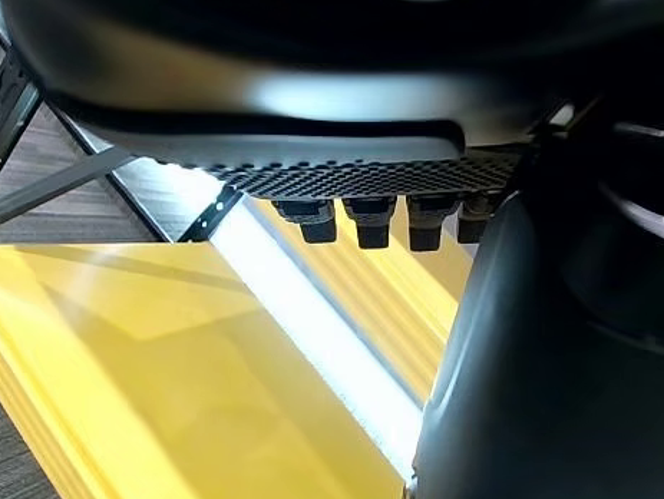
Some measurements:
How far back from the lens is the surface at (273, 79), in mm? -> 62 mm
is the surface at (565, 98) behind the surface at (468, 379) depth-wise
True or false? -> false
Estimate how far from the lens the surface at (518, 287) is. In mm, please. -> 68 mm
